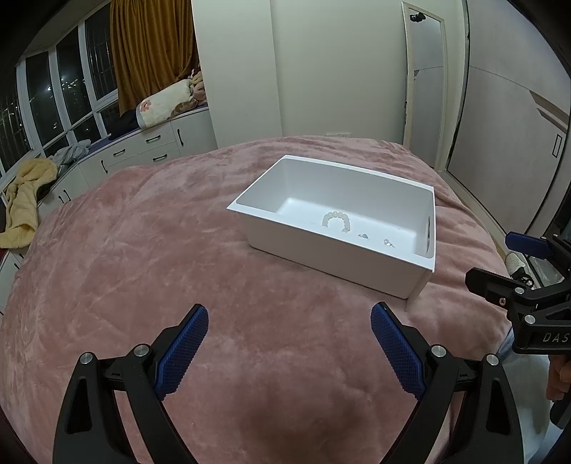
Point <343, 91> further away than the pink blanket at <143, 286>? Reply YES or NO.
YES

What's the distance to point <225, 129> from the camera position in centimeters? Reply in plain English.
That's 105.1 centimetres.

Is it point <450, 221> or point <365, 130> that's closer to the camera? Reply in plain English.
Pretty sure it's point <450, 221>.

please estimate depth for point <181, 300>
In centimeters, please. Reply in plain English.
Maybe 31.0 centimetres.

